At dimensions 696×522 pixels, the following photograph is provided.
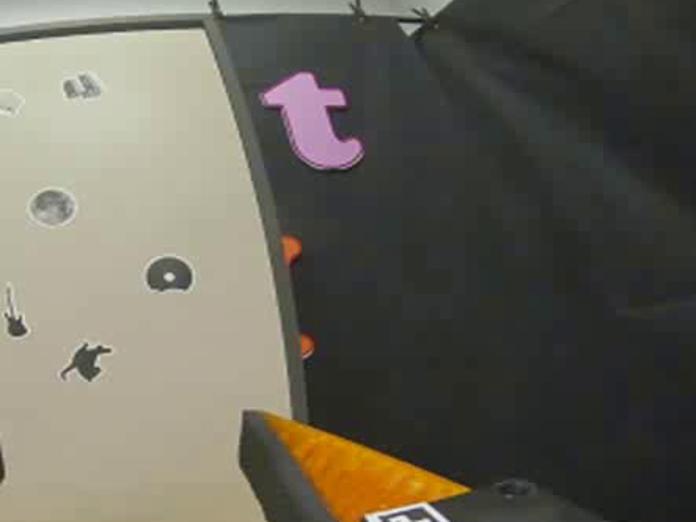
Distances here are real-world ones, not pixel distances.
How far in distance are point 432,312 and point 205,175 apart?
0.728m

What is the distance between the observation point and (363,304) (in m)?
1.044

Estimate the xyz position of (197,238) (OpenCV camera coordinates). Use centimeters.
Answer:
(-14.3, -2.5, 47.5)

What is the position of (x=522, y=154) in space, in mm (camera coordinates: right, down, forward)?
(443, -269, 1169)

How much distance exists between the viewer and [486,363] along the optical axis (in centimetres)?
113.2

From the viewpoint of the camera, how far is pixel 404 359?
106.2cm

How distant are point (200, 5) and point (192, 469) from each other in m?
1.462

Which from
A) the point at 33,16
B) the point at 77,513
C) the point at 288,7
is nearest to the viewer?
the point at 77,513

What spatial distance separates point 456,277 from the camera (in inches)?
44.77

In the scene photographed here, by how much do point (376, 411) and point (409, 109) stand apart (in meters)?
0.764

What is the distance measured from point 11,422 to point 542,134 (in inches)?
47.00

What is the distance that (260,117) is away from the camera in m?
1.029

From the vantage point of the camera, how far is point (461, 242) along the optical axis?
1.158 metres

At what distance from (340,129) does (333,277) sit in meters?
0.365

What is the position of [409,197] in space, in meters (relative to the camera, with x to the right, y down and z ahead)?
(0.142, -0.154, 1.131)

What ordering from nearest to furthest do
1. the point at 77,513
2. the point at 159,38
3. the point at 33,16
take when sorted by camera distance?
the point at 77,513, the point at 159,38, the point at 33,16

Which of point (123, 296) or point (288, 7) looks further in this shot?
point (288, 7)

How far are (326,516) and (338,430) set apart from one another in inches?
37.39

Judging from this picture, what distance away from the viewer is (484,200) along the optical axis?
120.4cm

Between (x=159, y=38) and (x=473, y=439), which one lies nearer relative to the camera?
(x=159, y=38)

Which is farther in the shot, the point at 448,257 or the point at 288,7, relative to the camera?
the point at 288,7

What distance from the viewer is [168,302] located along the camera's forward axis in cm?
45.3

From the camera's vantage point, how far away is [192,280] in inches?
18.35
